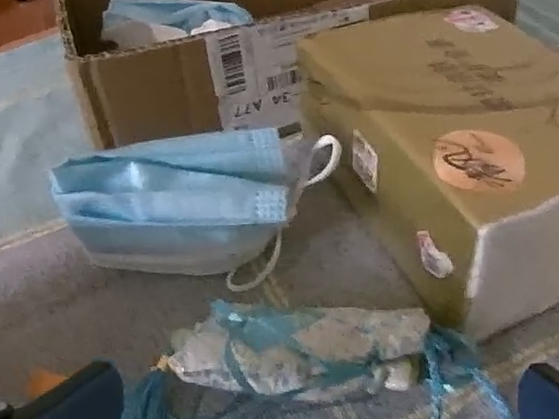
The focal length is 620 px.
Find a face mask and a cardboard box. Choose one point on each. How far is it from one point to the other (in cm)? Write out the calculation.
Face mask: pixel (178, 206), depth ≈ 20.2 cm
Cardboard box: pixel (501, 176), depth ≈ 18.0 cm
Gap across the image ≈ 10.2 cm
Depth gap = 20.2 - 18.0 = 2.2 cm
Total distance = sqrt(gap across the image^2 + depth gap^2) = sqrt(10.2^2 + 2.2^2) = 10.4 cm
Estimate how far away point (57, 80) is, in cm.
35.2
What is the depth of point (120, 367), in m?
0.207
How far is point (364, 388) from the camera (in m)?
0.199
